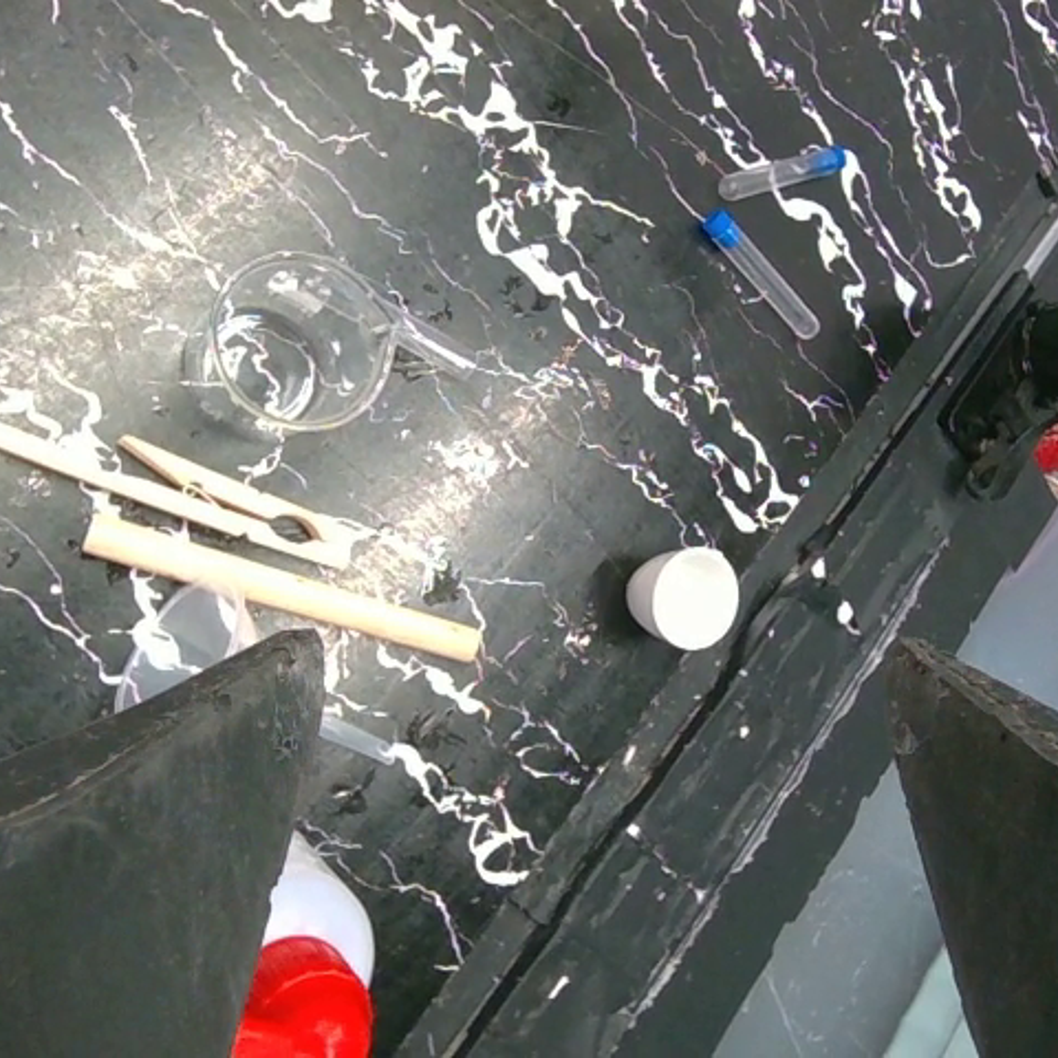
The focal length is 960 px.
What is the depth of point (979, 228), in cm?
58.3
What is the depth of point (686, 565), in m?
0.420
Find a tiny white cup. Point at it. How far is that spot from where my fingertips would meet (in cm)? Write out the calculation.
Where the fingertips would meet: at (599, 652), depth ≈ 14.9 cm
Tiny white cup: at (682, 594), depth ≈ 41.9 cm
Forward = object depth - fingertip depth = 41.9 - 14.9 = 27.0 cm
Right of the fingertips ≈ 3.2 cm
Down from the fingertips ≈ 0.7 cm
Total distance = sqrt(forward^2 + right^2 + down^2) = sqrt(27.0^2 + 3.2^2 + 0.7^2) = 27.2 cm
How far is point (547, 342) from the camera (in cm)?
42.6
